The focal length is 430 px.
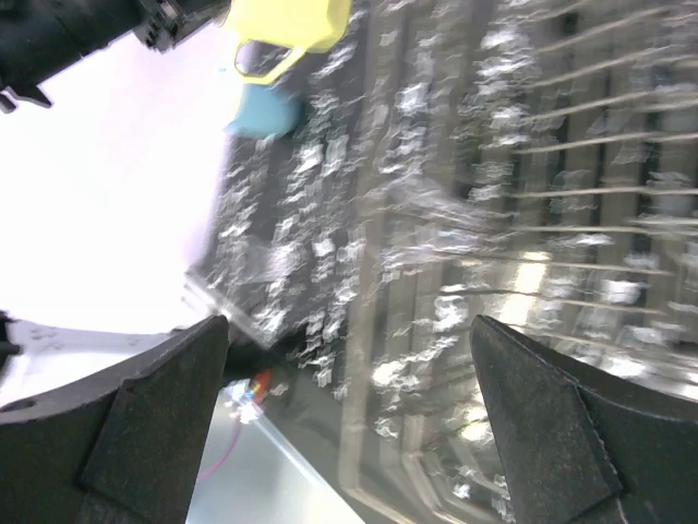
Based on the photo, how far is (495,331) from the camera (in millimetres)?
124

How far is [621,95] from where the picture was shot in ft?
1.175

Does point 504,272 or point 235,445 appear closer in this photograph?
point 504,272

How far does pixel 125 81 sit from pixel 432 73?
52.2 centimetres

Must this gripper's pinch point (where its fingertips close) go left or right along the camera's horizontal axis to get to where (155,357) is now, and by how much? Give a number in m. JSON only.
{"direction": "left", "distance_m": 0.045}

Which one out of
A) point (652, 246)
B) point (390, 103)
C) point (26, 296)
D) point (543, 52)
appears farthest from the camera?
point (26, 296)

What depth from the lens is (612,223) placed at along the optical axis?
0.360 m

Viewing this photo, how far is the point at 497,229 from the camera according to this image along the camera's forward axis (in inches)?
16.89

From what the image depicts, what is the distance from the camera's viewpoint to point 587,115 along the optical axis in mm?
376

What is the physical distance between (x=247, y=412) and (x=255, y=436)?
4.3cm

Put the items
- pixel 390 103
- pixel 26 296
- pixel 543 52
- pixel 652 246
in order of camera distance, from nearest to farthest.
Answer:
pixel 652 246
pixel 543 52
pixel 390 103
pixel 26 296

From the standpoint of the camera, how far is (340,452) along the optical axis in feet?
1.831

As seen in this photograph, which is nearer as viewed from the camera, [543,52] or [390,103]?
[543,52]

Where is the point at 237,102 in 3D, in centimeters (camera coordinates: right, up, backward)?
(-16.1, 22.8, -58.9)

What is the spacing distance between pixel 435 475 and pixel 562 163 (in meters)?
0.346

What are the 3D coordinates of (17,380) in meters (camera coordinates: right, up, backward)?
(-0.341, -0.116, -0.430)

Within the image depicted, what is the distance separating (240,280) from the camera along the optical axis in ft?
2.445

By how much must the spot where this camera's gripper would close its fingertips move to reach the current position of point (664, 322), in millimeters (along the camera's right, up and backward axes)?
(246, -24, -181)

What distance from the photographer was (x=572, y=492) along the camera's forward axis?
0.266 feet

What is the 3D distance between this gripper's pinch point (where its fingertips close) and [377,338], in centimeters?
38.7

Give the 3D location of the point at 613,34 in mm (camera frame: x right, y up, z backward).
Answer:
(225, 200, -364)

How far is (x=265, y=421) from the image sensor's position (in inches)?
26.52

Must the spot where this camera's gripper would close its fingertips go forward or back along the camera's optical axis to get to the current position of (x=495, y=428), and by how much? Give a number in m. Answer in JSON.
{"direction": "back", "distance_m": 0.026}

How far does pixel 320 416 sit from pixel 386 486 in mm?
132

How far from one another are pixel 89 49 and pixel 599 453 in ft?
1.353

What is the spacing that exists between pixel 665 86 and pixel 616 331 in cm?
20.0

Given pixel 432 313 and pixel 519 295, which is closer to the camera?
pixel 519 295
